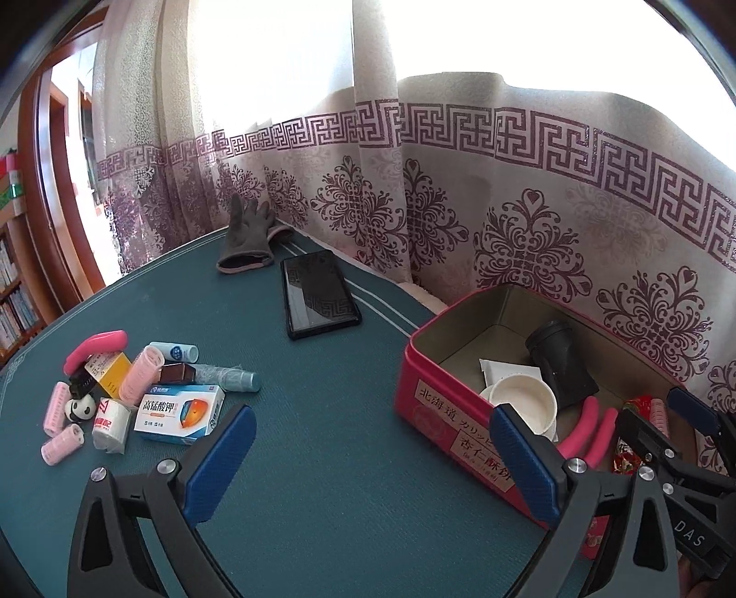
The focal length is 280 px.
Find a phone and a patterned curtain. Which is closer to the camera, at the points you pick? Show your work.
Phone: at (320, 295), depth ≈ 32.4 cm
Patterned curtain: at (460, 184), depth ≈ 25.7 cm
Compare the depths: 25.7 < 32.4
Closer: patterned curtain
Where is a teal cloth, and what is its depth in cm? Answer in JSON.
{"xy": [322, 414], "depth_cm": 21.7}
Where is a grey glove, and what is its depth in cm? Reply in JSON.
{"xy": [246, 239], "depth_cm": 41.0}
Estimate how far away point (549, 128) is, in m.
0.146
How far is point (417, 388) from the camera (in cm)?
17.4
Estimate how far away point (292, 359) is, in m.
0.262
